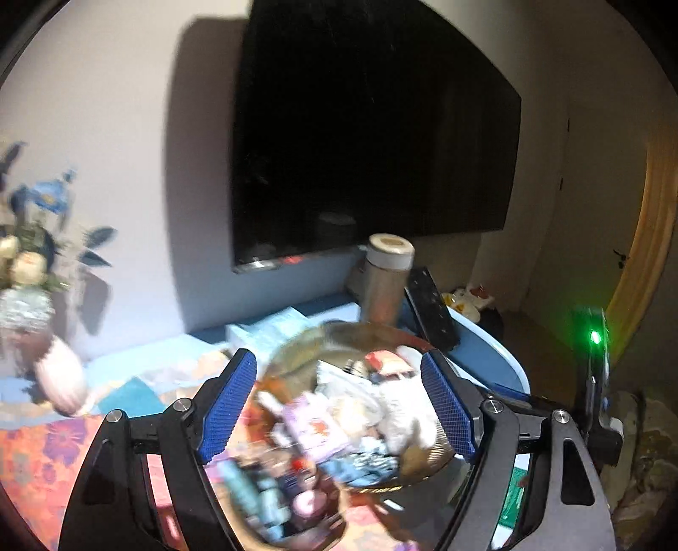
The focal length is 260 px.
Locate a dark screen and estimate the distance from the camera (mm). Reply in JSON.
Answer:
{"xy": [373, 126], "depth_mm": 358}

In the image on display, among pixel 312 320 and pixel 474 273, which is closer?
pixel 312 320

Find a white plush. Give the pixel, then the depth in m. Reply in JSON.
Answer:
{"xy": [402, 406], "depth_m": 0.261}

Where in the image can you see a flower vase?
(26,271)

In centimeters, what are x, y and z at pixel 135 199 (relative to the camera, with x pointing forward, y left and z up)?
(28.8, 30.0, 12.5)

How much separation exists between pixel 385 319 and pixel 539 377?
1804 mm

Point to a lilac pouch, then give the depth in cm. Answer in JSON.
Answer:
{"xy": [315, 424], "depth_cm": 23.0}

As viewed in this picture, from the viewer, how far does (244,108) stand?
0.245 m

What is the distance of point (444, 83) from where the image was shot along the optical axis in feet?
1.290

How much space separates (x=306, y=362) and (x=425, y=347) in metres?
0.188

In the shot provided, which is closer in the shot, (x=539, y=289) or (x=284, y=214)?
(x=284, y=214)

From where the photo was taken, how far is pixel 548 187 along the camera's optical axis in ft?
4.831

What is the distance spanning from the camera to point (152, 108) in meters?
0.238

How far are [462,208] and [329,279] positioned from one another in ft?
1.291

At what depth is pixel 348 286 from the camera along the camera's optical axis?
0.628 meters

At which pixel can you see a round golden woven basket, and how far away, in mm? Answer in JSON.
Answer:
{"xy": [296, 343], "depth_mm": 380}

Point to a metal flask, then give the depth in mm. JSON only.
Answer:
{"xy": [388, 280], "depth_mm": 387}

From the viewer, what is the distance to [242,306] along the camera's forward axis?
0.491m

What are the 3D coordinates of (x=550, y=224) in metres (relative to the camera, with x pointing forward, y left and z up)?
(1.682, -1.881, 0.515)

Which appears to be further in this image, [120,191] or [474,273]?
[474,273]

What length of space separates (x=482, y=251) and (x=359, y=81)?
1011mm

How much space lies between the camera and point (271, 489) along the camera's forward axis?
131mm

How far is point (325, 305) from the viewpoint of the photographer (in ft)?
1.915
